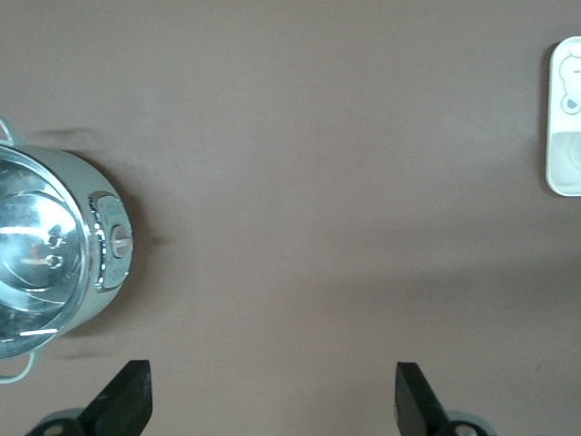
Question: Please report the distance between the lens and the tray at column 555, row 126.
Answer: 0.584 m.

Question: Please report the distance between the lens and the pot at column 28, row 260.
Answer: 0.536 m.

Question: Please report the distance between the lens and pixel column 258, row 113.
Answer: 0.583 m.

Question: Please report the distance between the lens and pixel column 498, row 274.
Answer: 0.599 m.

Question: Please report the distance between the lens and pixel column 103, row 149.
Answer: 0.584 m.

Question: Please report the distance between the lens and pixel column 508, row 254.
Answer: 0.597 m.

